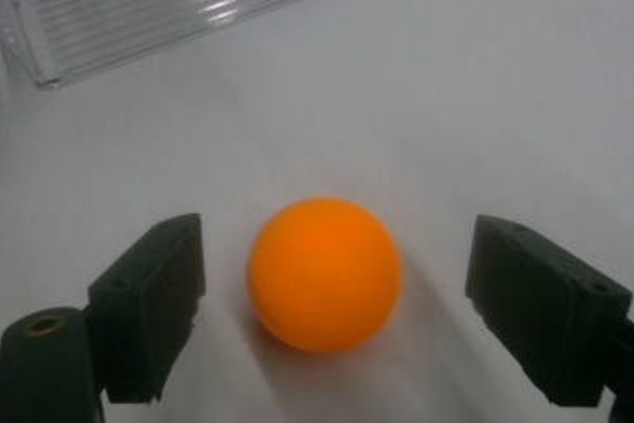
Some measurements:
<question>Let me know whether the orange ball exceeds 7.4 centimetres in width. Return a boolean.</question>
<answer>false</answer>
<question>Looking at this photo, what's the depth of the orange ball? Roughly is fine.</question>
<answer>9 centimetres</answer>
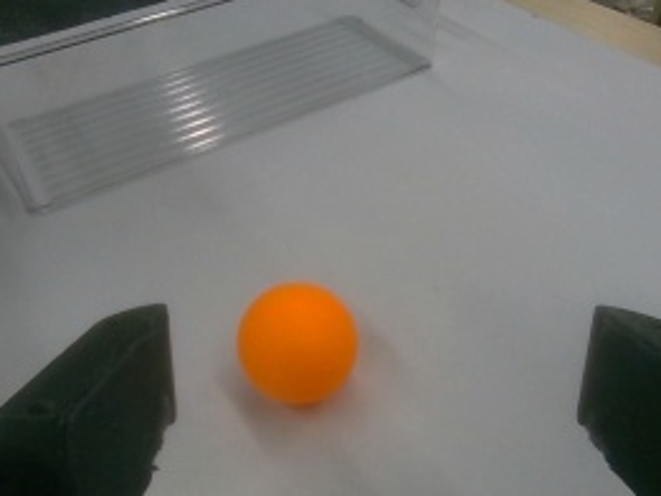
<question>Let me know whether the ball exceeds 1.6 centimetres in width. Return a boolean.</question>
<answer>true</answer>
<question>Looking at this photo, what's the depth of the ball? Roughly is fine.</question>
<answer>17 centimetres</answer>
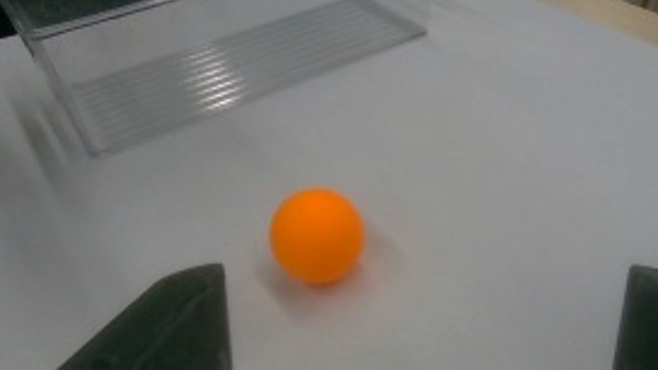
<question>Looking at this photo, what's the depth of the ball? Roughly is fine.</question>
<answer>21 centimetres</answer>
